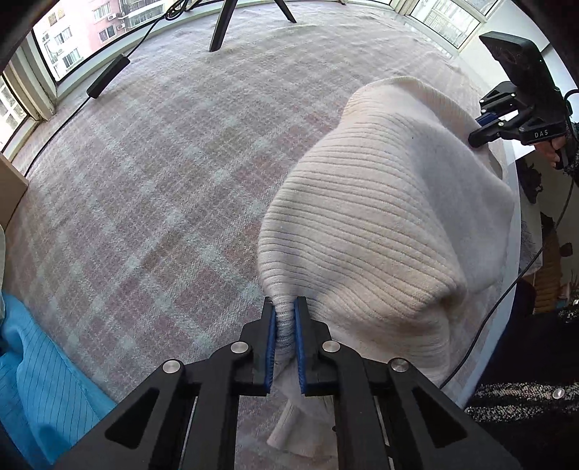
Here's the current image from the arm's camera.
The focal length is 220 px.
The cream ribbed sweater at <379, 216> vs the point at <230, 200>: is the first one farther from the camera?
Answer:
no
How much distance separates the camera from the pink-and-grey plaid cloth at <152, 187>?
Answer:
The camera is 15.9cm from the pink-and-grey plaid cloth at <152, 187>.
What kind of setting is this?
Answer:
It is indoors, at a cloth-covered surface near windows.
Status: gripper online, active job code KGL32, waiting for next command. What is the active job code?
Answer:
The active job code is KGL32.
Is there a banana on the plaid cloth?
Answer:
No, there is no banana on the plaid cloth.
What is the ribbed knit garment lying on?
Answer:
A plaid cloth
